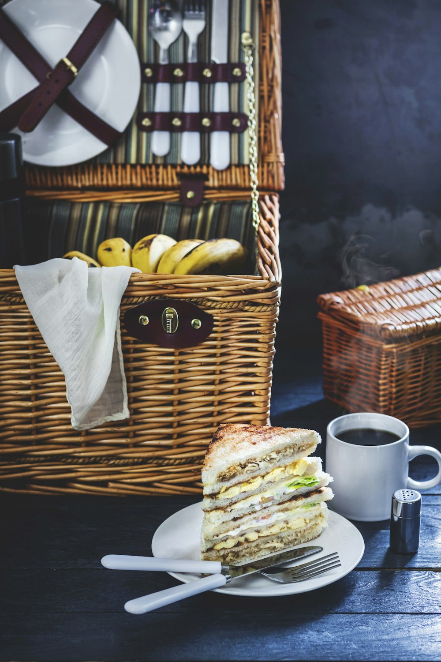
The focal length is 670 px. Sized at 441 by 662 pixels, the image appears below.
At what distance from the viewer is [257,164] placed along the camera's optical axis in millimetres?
1493

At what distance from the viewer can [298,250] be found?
1776 mm

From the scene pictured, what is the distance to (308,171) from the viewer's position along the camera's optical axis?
1.73 m

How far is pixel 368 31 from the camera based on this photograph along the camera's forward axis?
164cm

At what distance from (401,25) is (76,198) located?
0.89 m

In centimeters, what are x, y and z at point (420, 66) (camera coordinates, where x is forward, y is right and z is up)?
(165, 49, 65)

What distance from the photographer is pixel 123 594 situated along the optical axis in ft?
2.84

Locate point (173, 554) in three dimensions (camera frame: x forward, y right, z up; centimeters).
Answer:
(88, -6, -29)

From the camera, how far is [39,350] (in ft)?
3.52

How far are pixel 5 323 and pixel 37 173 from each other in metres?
0.57

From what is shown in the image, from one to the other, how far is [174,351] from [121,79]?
73cm

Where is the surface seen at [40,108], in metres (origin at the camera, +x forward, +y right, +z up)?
(1.43, -0.38, 0.47)

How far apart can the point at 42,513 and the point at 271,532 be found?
15.1 inches

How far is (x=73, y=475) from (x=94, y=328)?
0.28m

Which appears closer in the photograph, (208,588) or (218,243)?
(208,588)

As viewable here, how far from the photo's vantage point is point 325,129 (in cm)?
170

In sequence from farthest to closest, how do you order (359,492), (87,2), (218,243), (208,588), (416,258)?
(416,258) > (87,2) > (218,243) > (359,492) > (208,588)

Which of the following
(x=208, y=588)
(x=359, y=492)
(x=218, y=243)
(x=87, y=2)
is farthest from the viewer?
(x=87, y=2)

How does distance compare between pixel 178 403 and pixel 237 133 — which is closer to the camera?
pixel 178 403

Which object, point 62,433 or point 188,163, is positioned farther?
point 188,163

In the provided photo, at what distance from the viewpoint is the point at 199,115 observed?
4.90 feet

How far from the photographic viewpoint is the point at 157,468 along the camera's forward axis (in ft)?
3.68

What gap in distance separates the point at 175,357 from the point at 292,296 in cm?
82
